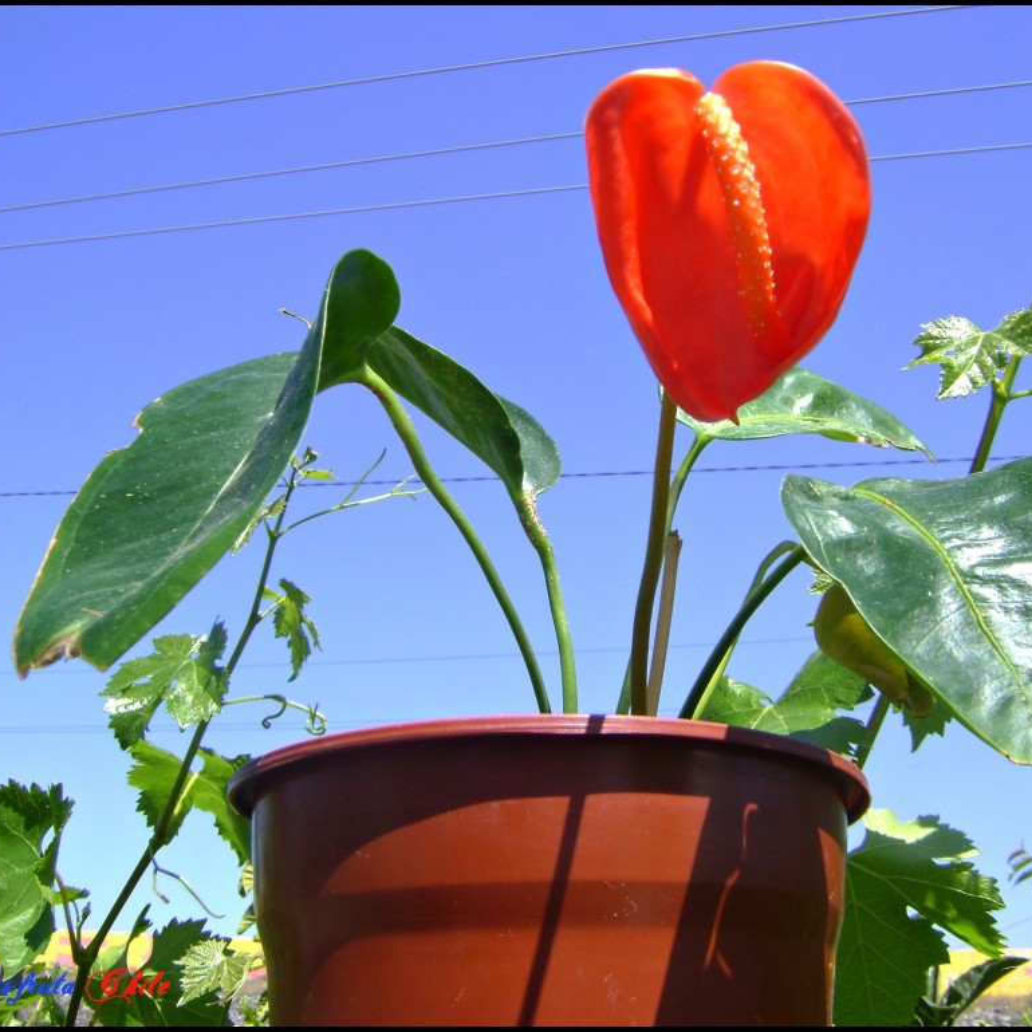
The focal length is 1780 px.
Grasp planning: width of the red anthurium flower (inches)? 2.9 in.
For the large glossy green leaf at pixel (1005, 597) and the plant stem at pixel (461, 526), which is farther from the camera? The plant stem.
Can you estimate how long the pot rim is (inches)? 6.6 in.
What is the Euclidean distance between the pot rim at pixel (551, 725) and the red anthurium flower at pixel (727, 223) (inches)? 5.8 in.
